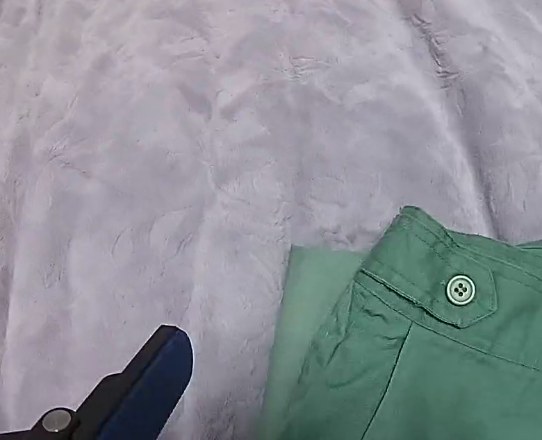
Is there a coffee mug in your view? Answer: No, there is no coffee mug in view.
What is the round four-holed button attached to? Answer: The button is on a tab of the green garment.
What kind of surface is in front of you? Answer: It is a soft, plush, pale lilac-grey fabric surface.
Compute the depth of the green garment near (469, 425) in camera coordinates. Use inches. Leave out the unit. Answer: 7.2
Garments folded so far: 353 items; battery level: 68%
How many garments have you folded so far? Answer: I have folded 353 items so far.
